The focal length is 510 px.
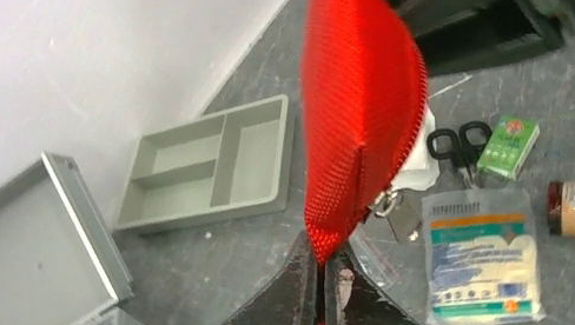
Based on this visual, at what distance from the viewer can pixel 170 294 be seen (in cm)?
58.1

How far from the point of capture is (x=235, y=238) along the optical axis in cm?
57.7

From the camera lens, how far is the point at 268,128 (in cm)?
63.8

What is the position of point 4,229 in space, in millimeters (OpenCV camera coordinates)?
(-285, 68, 534)

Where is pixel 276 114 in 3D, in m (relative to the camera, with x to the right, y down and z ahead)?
(-0.013, -0.058, 0.631)

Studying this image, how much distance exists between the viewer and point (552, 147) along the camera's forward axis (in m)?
0.443

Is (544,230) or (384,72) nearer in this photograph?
(384,72)

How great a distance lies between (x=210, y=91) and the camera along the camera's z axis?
2.441ft

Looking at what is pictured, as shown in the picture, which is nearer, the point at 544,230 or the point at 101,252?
the point at 544,230

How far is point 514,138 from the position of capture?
445 millimetres

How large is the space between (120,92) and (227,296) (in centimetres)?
30.5

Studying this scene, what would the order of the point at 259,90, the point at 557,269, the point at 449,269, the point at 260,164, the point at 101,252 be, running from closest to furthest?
1. the point at 557,269
2. the point at 449,269
3. the point at 101,252
4. the point at 260,164
5. the point at 259,90

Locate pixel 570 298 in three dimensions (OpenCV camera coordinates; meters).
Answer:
(0.220, 0.106, 0.374)

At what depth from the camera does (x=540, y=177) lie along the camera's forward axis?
43.5 centimetres

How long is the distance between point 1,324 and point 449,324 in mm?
431

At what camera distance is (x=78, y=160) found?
66.4cm

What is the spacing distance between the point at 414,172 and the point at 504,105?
112 mm

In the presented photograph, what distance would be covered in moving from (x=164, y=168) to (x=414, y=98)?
61.1cm

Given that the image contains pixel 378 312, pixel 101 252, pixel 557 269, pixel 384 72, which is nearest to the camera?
pixel 378 312

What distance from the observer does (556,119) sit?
17.92 inches

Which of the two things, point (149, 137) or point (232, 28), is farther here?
point (232, 28)

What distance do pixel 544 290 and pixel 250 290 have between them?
0.932ft

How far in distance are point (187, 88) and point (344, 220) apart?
25.68 inches
